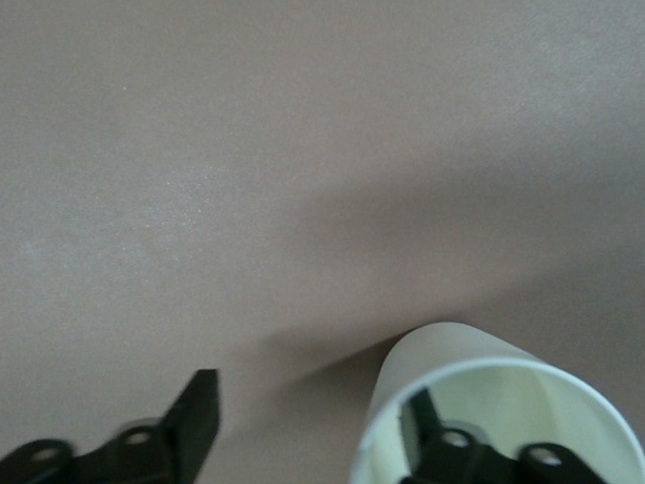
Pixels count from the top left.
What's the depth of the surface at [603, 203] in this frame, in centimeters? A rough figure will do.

20 cm

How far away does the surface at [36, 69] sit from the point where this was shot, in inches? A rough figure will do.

8 in

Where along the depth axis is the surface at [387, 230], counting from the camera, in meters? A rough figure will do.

0.20 m

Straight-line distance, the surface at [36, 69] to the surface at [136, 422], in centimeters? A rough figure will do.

16 cm

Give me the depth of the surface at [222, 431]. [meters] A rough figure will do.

0.21 m

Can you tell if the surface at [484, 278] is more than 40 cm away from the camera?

no

